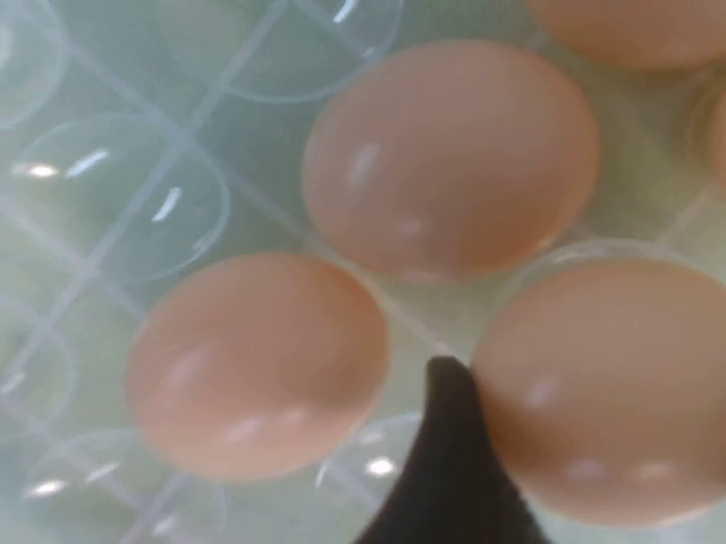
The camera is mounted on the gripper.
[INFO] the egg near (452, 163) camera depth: 4 in
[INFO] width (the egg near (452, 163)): 2 in
